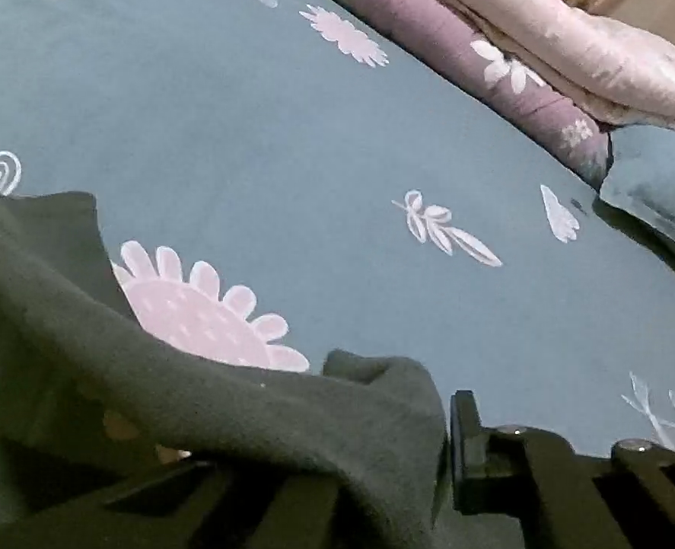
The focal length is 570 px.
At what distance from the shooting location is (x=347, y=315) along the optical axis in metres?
0.389

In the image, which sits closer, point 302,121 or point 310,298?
point 310,298

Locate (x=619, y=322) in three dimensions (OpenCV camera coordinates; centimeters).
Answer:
(33.2, 5.8, 61.5)

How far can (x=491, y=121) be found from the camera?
0.866m

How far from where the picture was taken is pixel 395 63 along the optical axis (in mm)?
808

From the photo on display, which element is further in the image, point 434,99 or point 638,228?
point 638,228

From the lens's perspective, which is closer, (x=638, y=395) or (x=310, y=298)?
(x=310, y=298)

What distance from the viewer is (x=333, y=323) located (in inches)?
14.79

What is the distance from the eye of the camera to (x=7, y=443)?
0.210m

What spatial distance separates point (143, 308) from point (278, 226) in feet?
0.453

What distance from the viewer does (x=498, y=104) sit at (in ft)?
2.986

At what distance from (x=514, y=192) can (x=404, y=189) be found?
0.728 ft

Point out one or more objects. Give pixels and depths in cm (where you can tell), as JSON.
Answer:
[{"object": "bed", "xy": [233, 121], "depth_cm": 47.1}, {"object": "dark green garment", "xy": [202, 403]}]

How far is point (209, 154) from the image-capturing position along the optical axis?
426mm

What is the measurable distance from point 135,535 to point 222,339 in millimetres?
252

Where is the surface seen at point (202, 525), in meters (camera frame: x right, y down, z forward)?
(-0.020, 0.035, 0.074)

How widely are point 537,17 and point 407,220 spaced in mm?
573

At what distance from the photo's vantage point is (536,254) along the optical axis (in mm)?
612
